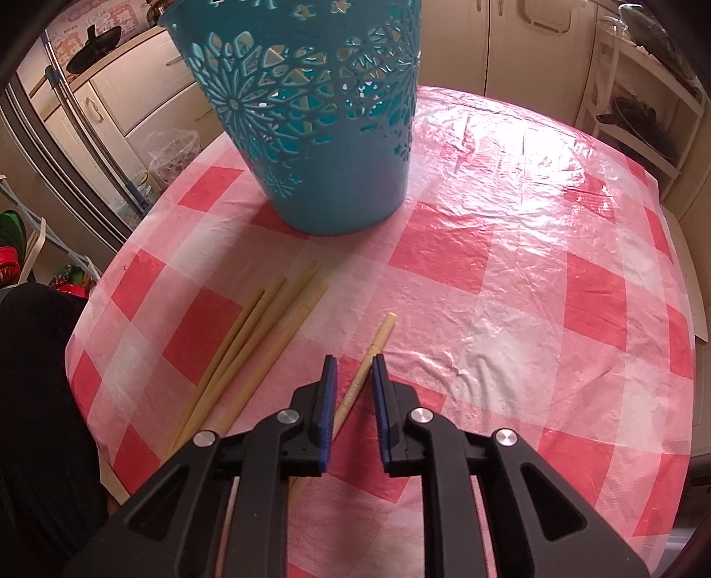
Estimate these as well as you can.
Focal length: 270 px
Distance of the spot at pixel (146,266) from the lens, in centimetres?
18.7
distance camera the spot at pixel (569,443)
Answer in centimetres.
9.1
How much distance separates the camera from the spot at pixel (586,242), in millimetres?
140
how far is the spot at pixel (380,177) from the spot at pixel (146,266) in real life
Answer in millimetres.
206
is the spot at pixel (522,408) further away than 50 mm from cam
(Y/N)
Y.
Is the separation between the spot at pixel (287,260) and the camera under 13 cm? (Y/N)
N.
